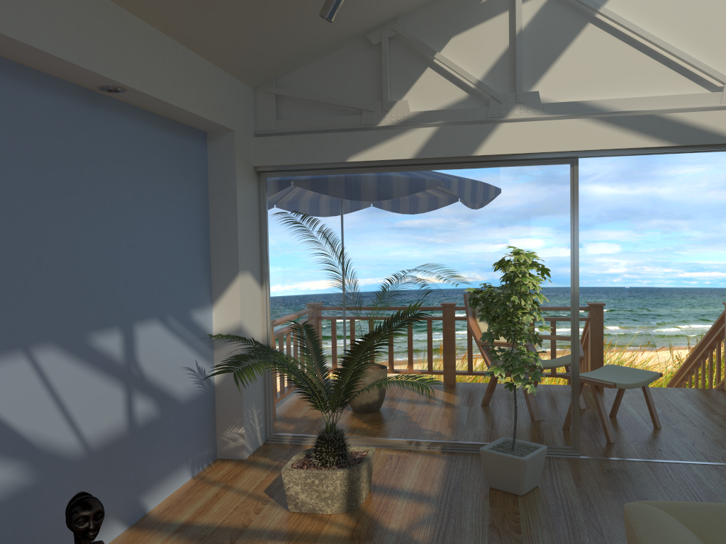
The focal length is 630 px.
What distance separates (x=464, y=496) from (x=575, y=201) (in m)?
1.98

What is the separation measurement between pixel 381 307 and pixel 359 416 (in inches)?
31.7

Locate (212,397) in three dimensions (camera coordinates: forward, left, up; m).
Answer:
(4.21, 1.01, -0.84)

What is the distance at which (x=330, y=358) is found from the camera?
14.8 feet

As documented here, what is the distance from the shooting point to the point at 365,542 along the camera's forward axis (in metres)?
3.03

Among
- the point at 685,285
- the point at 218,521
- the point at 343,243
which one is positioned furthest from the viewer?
the point at 685,285

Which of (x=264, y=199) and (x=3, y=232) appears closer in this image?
(x=3, y=232)

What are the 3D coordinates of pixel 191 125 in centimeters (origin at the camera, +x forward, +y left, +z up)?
(394, 108, 92)

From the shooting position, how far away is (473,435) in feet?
14.2

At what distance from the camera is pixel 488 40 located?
13.6ft

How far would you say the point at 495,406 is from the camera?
429 cm

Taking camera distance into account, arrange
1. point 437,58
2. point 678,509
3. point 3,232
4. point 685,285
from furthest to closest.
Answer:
point 685,285 → point 437,58 → point 3,232 → point 678,509

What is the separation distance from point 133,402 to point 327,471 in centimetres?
108

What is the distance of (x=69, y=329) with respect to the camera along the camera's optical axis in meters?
2.82

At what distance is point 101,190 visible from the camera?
3.05m

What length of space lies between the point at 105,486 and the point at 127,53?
6.80ft

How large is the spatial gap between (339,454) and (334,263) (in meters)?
1.47

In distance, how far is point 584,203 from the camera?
10313mm

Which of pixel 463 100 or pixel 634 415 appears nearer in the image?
pixel 463 100

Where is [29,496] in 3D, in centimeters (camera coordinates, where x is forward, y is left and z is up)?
(256, 136, -91)

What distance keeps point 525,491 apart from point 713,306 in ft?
25.6

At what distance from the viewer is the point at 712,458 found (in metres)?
4.07

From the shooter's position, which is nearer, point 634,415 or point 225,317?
point 225,317
